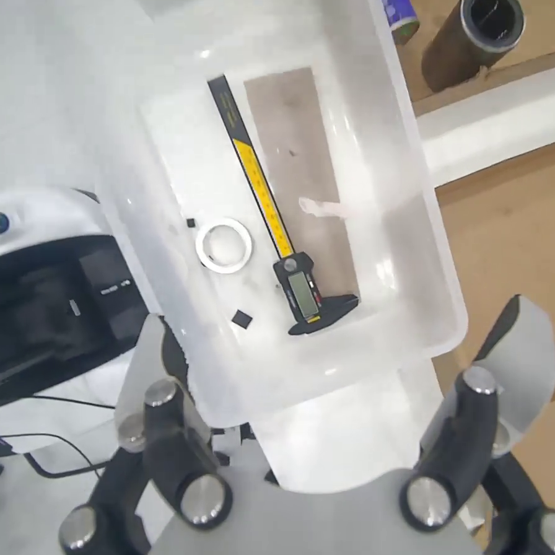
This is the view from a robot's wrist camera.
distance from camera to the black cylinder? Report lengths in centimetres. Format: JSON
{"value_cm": 19.2}
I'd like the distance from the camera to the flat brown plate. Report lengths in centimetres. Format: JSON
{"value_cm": 26.3}
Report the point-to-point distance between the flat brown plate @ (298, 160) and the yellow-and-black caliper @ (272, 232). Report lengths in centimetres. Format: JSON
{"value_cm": 6.8}
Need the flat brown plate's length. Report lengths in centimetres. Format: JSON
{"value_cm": 19.8}
